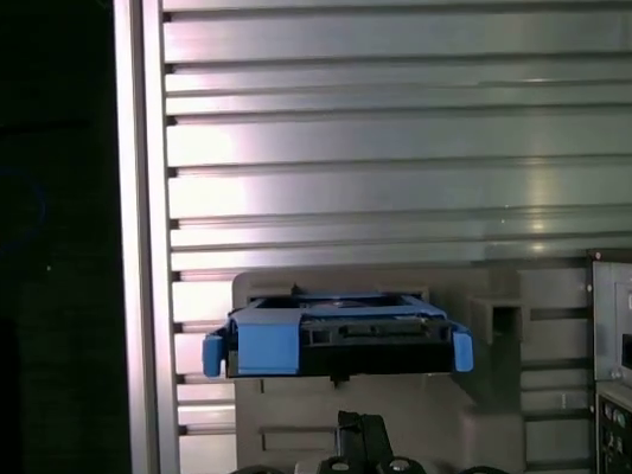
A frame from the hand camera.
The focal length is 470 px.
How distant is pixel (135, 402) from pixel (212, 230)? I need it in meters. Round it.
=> around 0.14 meters
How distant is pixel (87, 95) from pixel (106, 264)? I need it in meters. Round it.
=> around 0.43 meters
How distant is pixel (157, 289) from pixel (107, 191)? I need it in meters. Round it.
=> around 0.93 meters
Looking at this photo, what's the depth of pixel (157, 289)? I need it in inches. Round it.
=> around 14 inches
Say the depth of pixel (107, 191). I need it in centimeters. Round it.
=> around 119 centimeters
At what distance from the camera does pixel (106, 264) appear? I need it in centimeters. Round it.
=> around 119 centimeters
